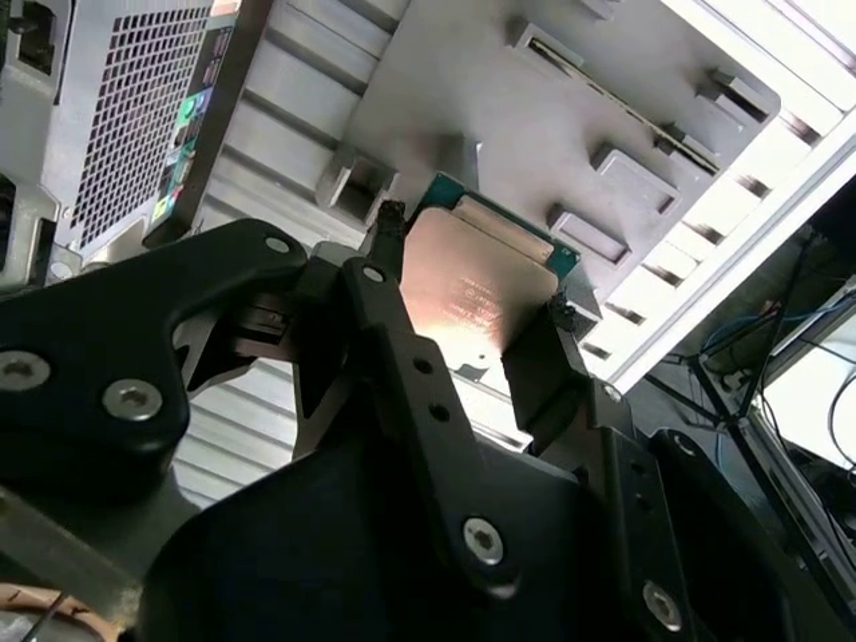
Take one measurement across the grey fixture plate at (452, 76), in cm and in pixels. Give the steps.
Actual size ≈ 21.7 cm
Opposite edges: (395, 33), (706, 189)
Size in pixels = sqrt((706 - 395)^2 + (189 - 33)^2) = 348 px
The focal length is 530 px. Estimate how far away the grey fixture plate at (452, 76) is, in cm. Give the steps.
Distance from the camera = focal length * actual size / size in pixels = 530 * 21.7 / 348 = 33.0 cm
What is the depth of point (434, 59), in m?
0.308
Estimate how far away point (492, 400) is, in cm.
45.7
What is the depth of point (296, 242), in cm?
10.8
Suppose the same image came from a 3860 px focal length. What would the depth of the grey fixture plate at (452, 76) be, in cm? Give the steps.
Distance from the camera = focal length * actual size / size in pixels = 3860 * 21.7 / 348 = 240.7 cm
